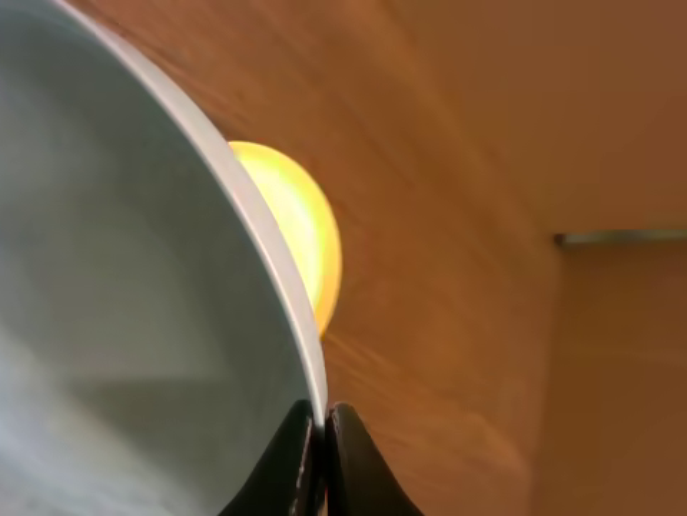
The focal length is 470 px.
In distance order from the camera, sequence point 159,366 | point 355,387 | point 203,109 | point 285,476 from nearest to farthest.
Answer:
1. point 285,476
2. point 159,366
3. point 203,109
4. point 355,387

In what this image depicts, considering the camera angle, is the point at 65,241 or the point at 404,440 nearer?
the point at 65,241

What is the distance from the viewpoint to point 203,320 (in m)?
0.109

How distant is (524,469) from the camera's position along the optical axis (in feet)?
2.426

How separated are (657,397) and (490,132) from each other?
47.3 cm

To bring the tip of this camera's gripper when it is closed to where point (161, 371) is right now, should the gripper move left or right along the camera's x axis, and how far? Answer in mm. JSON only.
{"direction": "left", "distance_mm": 43}

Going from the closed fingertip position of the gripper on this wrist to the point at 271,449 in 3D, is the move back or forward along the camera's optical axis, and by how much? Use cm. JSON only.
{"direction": "back", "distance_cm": 2.4}

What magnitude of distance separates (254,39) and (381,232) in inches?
9.15

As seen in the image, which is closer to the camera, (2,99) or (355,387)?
(2,99)

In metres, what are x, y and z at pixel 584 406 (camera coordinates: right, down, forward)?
(0.390, 0.241, 0.770)

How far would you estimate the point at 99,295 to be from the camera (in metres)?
0.115

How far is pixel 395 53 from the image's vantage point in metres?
0.557

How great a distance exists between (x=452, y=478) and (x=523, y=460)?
208 millimetres

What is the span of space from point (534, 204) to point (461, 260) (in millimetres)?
258

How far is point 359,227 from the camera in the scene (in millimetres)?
490

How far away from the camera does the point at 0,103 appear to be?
94mm

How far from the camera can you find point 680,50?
51.0cm

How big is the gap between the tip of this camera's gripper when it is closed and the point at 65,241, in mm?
76

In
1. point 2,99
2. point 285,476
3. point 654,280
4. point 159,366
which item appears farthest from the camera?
point 654,280

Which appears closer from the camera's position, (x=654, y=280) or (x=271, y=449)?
(x=271, y=449)

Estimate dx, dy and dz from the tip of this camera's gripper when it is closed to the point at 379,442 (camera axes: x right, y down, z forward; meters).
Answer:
(0.043, 0.159, 0.397)

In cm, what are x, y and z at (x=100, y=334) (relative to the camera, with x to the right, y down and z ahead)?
(-6.5, 2.0, 12.0)

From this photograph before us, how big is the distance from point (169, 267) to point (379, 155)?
17.29 inches

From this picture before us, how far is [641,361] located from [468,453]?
0.343 meters

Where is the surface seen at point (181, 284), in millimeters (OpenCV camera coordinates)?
(-38, 6, 107)

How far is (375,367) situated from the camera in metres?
0.495

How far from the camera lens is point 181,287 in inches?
4.22
